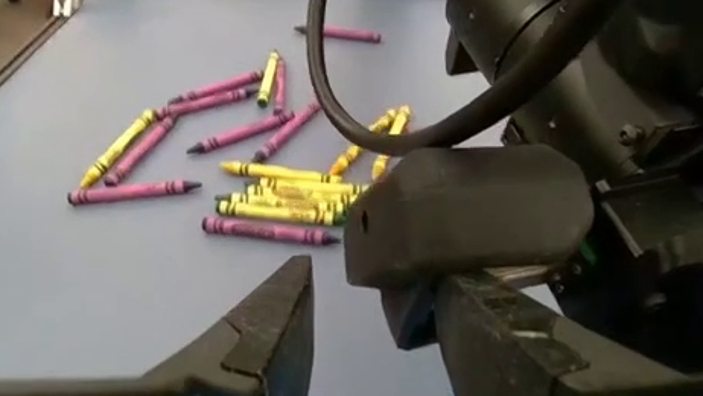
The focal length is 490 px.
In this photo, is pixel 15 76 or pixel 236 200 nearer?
pixel 236 200

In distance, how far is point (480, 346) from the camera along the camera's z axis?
0.262 feet

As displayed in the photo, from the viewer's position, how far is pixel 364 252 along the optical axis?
117 mm

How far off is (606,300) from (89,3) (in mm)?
635

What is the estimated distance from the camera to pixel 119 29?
52.0 cm

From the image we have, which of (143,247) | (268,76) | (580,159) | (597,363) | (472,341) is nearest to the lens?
(597,363)

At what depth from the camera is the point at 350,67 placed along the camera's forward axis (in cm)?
47.2

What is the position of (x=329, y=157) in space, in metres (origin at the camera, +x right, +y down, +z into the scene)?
(-0.017, -0.031, 0.377)

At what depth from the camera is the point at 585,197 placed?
4.02 inches

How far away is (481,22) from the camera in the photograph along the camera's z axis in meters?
0.17

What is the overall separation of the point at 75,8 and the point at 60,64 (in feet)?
0.41

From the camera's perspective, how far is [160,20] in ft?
1.76

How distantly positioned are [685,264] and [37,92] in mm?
496

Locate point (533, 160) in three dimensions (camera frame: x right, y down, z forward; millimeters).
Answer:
(38, -8, 106)

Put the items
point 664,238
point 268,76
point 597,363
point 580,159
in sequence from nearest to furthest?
point 597,363, point 664,238, point 580,159, point 268,76

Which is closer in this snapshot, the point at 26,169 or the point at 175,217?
the point at 175,217

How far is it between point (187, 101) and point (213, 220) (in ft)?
0.48

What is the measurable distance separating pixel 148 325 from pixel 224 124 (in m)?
0.19

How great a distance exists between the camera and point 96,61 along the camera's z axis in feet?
1.55

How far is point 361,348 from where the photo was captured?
0.27m

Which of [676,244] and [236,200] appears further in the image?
[236,200]

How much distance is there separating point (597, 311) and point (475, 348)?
0.05 m

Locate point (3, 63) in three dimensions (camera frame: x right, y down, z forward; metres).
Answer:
(-0.340, -0.132, 0.460)
